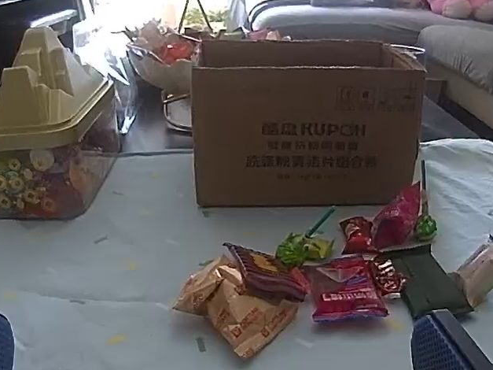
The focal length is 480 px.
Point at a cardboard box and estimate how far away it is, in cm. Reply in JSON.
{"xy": [289, 121], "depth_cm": 46.0}
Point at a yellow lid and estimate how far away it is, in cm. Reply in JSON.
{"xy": [49, 97], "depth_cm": 47.6}
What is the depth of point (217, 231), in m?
0.46
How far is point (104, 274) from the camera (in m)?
0.41
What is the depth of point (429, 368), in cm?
9.5
